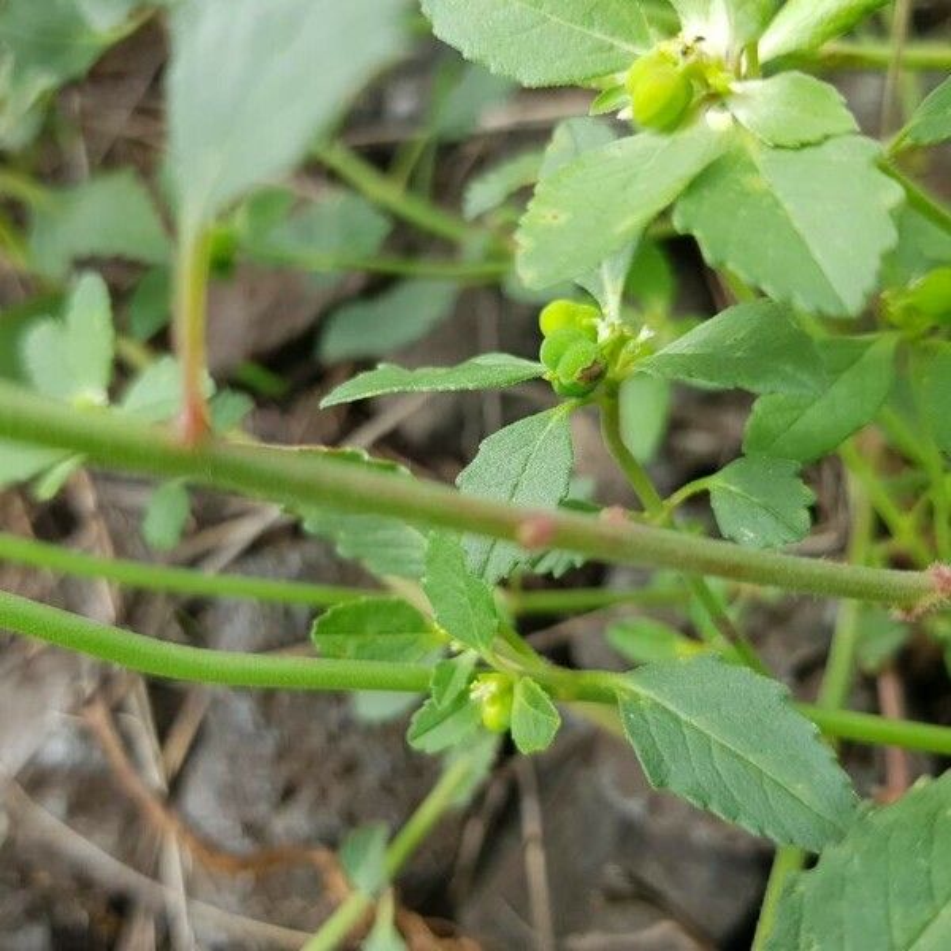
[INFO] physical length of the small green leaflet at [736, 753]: 27 mm.
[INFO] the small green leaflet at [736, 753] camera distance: 199 mm.
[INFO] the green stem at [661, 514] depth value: 214 mm.
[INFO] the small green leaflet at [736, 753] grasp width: 15 mm.
